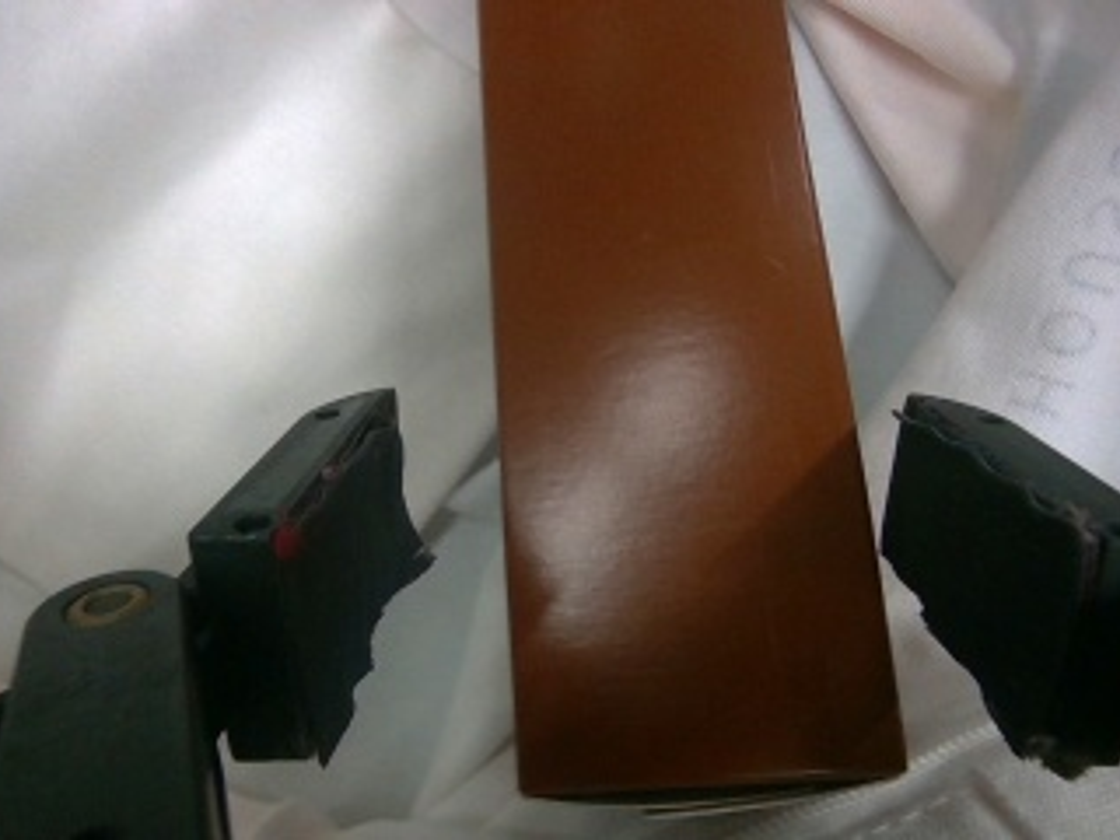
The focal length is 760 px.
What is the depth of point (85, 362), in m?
0.16
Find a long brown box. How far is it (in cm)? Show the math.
Pixel: (698, 621)
Endpoints: (502, 405), (844, 386)
Size in pixels = √((844 − 502)² + (405 − 386)²) = 343 px
Real size ≈ 4.7 cm
Depth = focal length × real size / size in pixels = 760 × 4.7 / 343 = 10.4 cm
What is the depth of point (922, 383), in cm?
14.9
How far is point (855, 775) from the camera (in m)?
0.09
